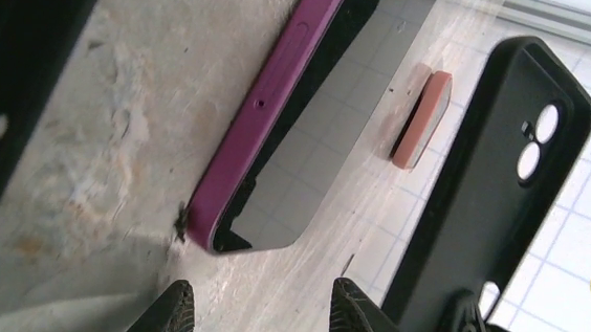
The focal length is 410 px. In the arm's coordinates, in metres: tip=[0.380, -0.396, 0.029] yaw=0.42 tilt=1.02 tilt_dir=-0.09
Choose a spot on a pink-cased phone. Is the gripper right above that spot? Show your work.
Pink-cased phone: at (257, 115)
Spot straight below the gripper: (198, 256)
Error right in the picture ≈ 0.021 m
Error up in the picture ≈ 0.034 m
Picture right, in the arm's axes = (cos(yaw), sin(yaw)) = (cos(0.42), sin(0.42)) = (0.913, 0.408)
Picture up, in the arm's axes = (-sin(yaw), cos(yaw)) = (-0.408, 0.913)
Move = error right × picture right + error up × picture up = 0.021 × (0.913, 0.408) + 0.034 × (-0.408, 0.913) = (0.005, 0.040) m
Goal = tip + move = (0.380, -0.396) + (0.005, 0.040) = (0.385, -0.356) m
Length of the move = √(0.005² + 0.040²) = 0.040 m
Lined up (within 0.02 m)? 0.040 ≥ 0.02, so no
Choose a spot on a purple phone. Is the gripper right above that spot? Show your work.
Purple phone: at (234, 202)
Spot straight below the gripper: (198, 256)
Error right in the picture ≈ 0.008 m
Error up in the picture ≈ 0.021 m
Picture right, in the arm's axes = (cos(yaw), sin(yaw)) = (cos(0.42), sin(0.42)) = (0.913, 0.408)
Picture up, in the arm's axes = (-sin(yaw), cos(yaw)) = (-0.408, 0.913)
Move = error right × picture right + error up × picture up = 0.008 × (0.913, 0.408) + 0.021 × (-0.408, 0.913) = (-0.001, 0.022) m
Goal = tip + move = (0.380, -0.396) + (-0.001, 0.022) = (0.379, -0.374) m
Length of the move = √((-0.001)² + 0.022²) = 0.022 m
Lined up (within 0.02 m)? 0.022 ≥ 0.02, so no
